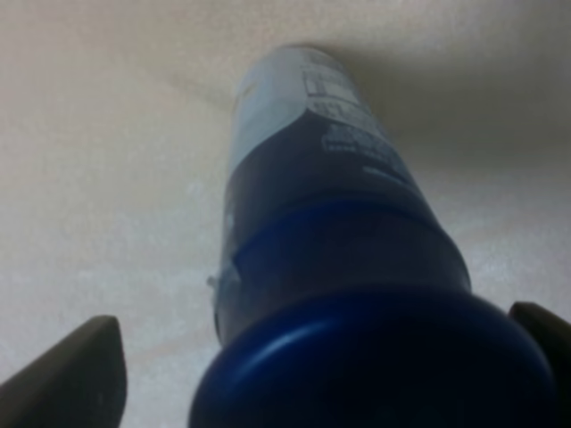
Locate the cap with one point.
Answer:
(357, 358)

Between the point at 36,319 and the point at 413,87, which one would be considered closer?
the point at 413,87

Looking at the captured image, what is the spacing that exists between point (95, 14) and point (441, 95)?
0.485 feet

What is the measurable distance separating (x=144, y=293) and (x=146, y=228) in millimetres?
36

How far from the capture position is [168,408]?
0.997 ft

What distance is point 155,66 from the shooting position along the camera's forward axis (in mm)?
229

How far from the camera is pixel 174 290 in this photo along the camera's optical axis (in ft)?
0.897

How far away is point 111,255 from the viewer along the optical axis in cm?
26.4

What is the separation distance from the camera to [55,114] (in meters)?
0.235

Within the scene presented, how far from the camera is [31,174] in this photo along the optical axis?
24.6cm

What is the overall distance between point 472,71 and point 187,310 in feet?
0.579

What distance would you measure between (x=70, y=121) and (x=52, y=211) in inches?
1.78

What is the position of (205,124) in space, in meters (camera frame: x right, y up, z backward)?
(-0.035, 0.038, -0.240)

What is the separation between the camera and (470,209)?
26.2 cm

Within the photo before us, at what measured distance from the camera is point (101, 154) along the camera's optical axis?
244 millimetres

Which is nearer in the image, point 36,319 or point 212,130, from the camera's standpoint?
point 212,130

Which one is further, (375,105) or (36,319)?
(36,319)

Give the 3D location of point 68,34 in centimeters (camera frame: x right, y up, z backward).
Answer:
(-8.8, 7.2, -22.2)
